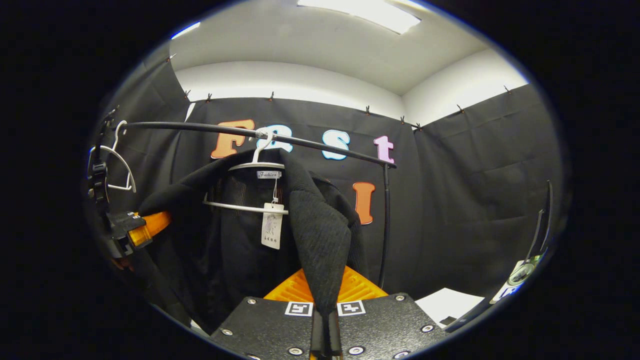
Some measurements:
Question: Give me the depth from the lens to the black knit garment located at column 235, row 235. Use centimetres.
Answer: 26.8 cm.

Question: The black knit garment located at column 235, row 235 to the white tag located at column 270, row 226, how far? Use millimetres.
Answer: 79 mm.

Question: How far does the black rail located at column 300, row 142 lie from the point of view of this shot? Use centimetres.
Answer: 38.4 cm.

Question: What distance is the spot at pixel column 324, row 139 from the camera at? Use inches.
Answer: 42.5 in.

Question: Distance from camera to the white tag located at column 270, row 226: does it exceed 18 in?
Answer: No.

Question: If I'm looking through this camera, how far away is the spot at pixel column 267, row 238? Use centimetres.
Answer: 27.5 cm.

